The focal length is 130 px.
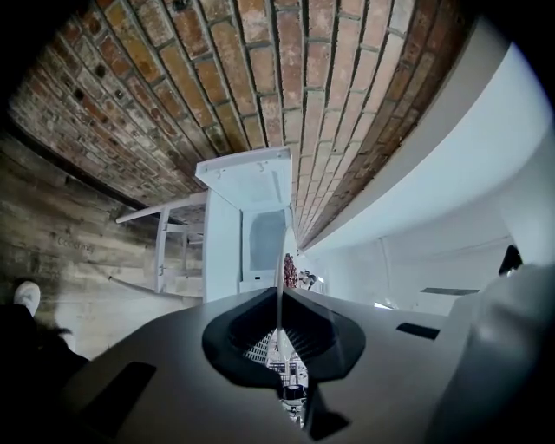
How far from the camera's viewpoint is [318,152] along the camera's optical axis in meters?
0.449

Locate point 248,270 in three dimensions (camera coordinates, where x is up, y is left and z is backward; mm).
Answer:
(-206, 128, -540)

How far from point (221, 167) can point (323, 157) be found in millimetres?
394

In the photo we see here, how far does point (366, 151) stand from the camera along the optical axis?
428mm

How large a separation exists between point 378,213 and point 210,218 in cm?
93.1

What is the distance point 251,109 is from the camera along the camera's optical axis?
27.9 cm

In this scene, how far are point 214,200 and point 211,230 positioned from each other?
0.341 ft

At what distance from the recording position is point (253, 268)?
0.563 metres

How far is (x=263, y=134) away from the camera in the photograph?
36.0 cm

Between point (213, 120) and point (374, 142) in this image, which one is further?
point (374, 142)

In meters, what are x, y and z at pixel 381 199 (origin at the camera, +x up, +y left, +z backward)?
(0.118, -0.500, -0.529)

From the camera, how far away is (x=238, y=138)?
0.361 metres

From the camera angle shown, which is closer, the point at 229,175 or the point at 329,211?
the point at 229,175

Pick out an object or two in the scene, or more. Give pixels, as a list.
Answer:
- plate (280, 265)

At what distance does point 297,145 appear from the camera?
0.415 metres

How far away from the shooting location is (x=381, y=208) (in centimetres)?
64.6

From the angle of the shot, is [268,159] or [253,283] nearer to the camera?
[268,159]

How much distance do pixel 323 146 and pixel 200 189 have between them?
0.592 metres
